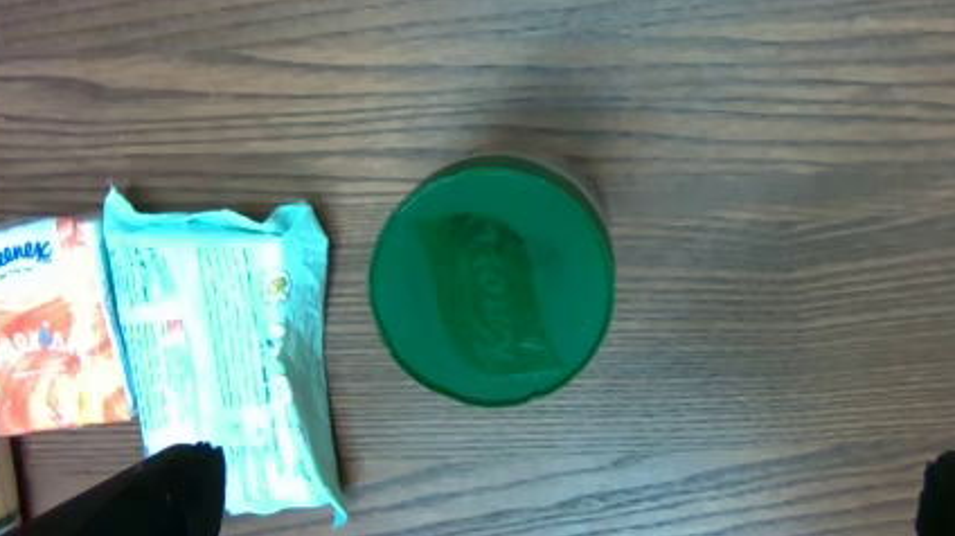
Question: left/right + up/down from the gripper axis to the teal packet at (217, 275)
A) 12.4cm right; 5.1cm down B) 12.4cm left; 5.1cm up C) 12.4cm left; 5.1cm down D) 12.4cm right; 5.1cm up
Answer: C

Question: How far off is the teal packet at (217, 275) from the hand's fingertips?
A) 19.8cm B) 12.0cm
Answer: A

